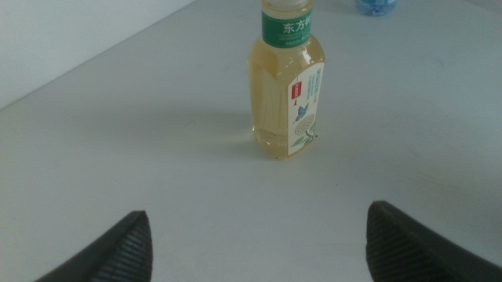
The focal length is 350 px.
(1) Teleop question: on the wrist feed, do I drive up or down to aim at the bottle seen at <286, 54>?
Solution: up
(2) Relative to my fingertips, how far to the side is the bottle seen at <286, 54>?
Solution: 2.5 centimeters right
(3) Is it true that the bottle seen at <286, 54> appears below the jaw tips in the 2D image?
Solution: no
